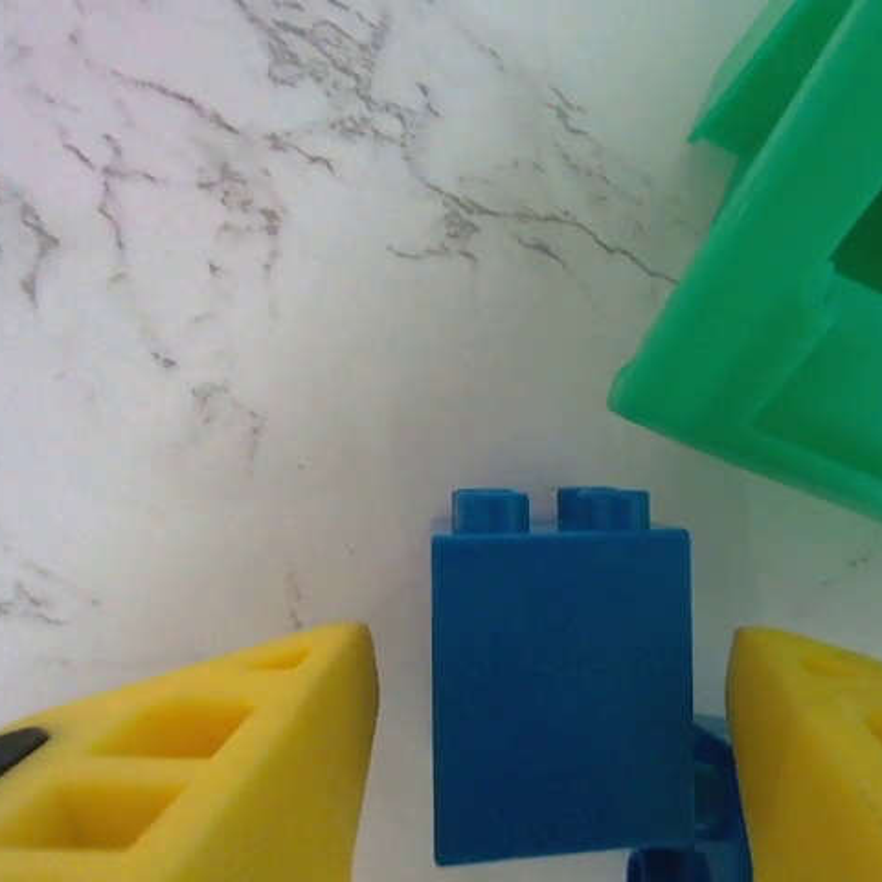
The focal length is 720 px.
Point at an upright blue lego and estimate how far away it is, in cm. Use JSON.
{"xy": [561, 695], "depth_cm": 8.5}
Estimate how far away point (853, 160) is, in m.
0.06
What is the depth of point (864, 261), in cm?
12.6
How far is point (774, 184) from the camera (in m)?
0.07
